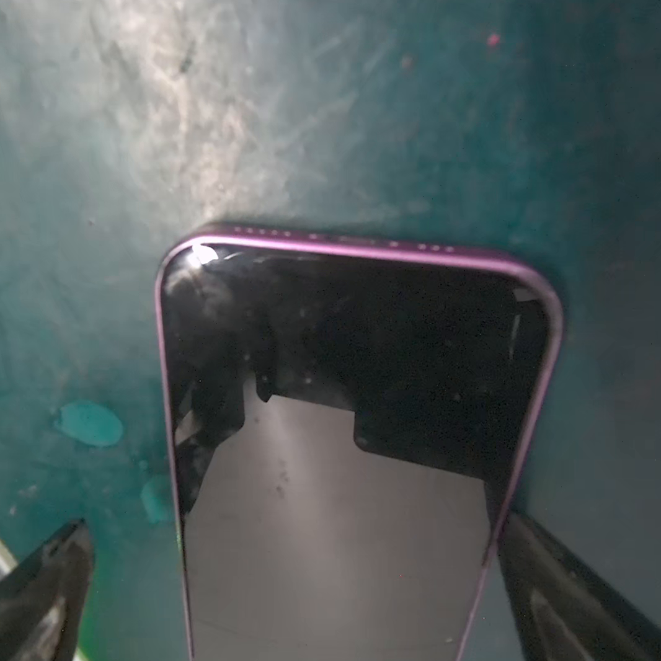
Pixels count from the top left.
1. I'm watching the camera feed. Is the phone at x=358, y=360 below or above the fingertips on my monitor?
Above.
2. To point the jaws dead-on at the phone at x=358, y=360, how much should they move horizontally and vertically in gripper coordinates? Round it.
Right: 0.01 m; up: 0.04 m.
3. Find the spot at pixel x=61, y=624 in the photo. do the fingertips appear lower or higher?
Higher.
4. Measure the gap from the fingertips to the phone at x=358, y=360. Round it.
About 0.04 m.
